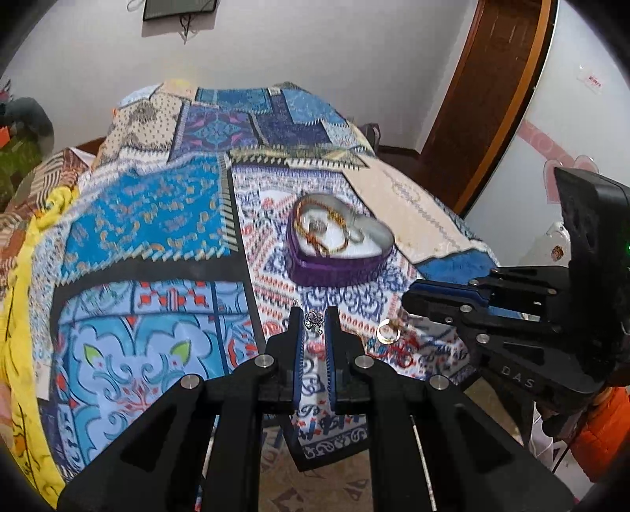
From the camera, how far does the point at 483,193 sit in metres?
1.024

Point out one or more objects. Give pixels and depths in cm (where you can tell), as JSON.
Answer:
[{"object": "plain white wall", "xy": [315, 47], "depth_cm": 108.9}, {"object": "dark-framed panel", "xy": [179, 10]}]

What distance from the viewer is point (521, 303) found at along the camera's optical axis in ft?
0.394

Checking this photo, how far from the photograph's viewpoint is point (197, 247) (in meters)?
0.205

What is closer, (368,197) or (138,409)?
(138,409)

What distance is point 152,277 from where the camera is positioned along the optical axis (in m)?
0.162

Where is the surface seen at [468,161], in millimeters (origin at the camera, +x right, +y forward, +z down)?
(1202, 1525, -723)

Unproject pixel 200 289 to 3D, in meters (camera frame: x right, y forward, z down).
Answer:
(-0.090, 0.173, 0.028)

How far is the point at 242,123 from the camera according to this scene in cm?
52.4

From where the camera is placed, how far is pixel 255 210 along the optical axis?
25.3 centimetres

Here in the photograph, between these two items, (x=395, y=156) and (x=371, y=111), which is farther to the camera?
(x=395, y=156)

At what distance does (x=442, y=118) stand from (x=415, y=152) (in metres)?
0.481

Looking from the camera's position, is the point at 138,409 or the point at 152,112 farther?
the point at 152,112

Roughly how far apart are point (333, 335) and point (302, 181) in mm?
257

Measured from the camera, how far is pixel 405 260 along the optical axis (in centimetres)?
24.6

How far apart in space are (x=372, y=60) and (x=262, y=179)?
1660mm

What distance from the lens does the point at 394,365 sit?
0.518 feet

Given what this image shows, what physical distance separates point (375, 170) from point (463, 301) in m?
0.336
